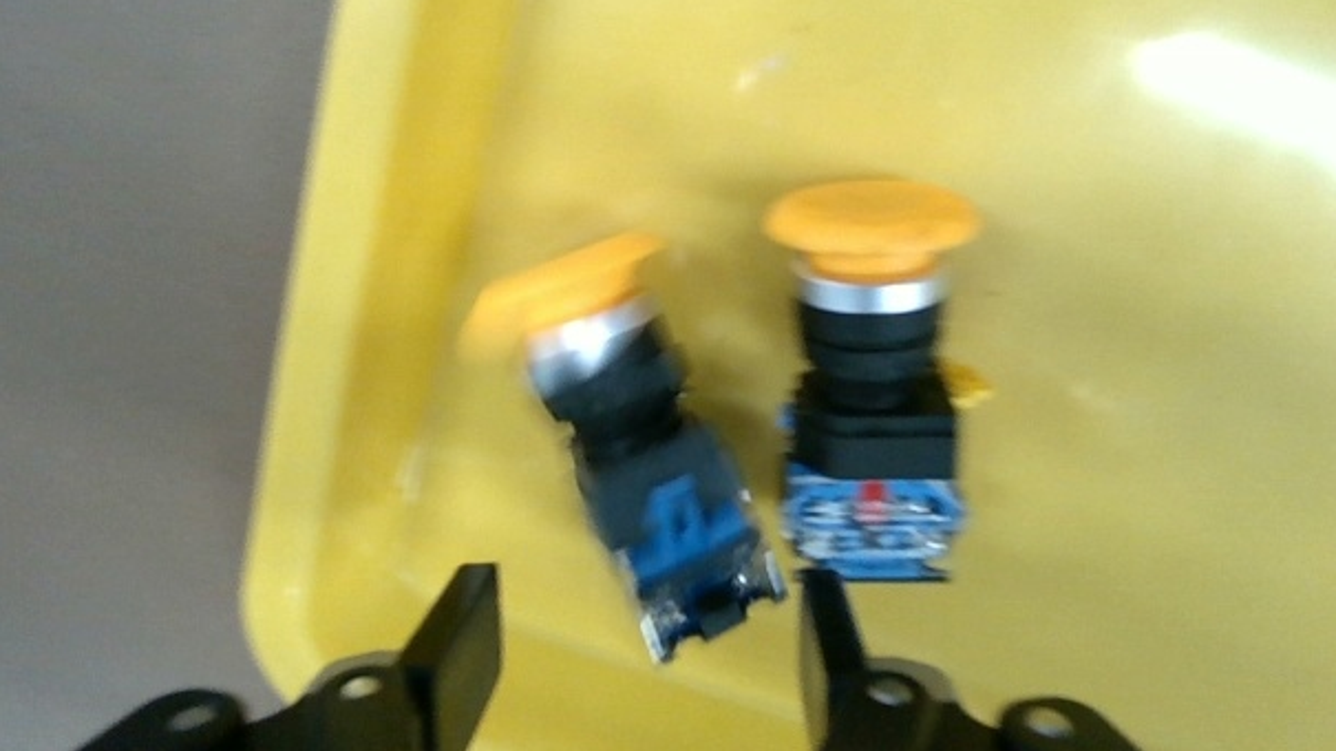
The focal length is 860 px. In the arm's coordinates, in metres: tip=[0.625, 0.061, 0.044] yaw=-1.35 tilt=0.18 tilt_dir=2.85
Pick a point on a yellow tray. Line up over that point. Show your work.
Yellow tray: pixel (1098, 3)
Going straight down, the gripper lands at: (661, 576)
Gap right in the image ≈ 0.084 m
Gap up in the image ≈ 0.112 m
Image right, in the arm's axes = (cos(yaw), sin(yaw)) = (cos(-1.35), sin(-1.35)) = (0.219, -0.976)
Image up, in the arm's axes = (-sin(yaw), cos(yaw)) = (0.976, 0.219)
Move = gap right * image right + gap up * image up = 0.084 * (0.219, -0.976) + 0.112 * (0.976, 0.219) = (0.128, -0.057) m
New position = tip + move = (0.625, 0.061) + (0.128, -0.057) = (0.753, 0.004) m
Length of the move = sqrt(0.128^2 + (-0.057)^2) = 0.140 m
Already lined up (within 0.02 m)? 0.140 >= 0.02, so no
